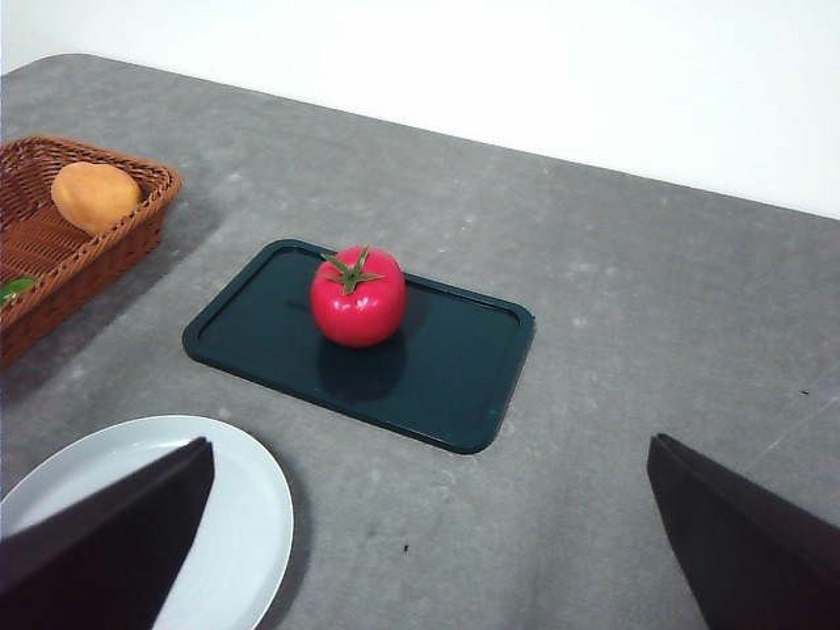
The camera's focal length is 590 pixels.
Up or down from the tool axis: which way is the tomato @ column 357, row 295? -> Down.
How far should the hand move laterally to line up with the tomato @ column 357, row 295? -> Left 5.6 centimetres.
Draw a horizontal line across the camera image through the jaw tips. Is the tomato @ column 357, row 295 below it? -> Nope.
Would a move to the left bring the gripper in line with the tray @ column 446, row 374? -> Nope.
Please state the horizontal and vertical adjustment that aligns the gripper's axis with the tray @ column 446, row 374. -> Right 1.3 centimetres; down 14.7 centimetres.
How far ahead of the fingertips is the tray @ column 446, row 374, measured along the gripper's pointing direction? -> 32.3 centimetres.
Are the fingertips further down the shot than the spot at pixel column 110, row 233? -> Yep.
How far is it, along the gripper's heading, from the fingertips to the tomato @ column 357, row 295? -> 32.5 centimetres.
